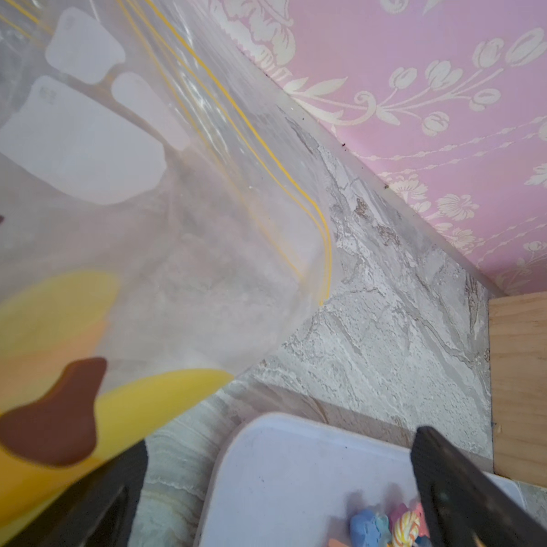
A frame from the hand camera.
the empty bag @ (83,188) camera depth (cm)	15.5
hand-cam up/down offset from the tool axis to the empty bag @ (83,188) (cm; use signs: + is down)	-5.2
the empty bag @ (83,188) left/right of gripper	left
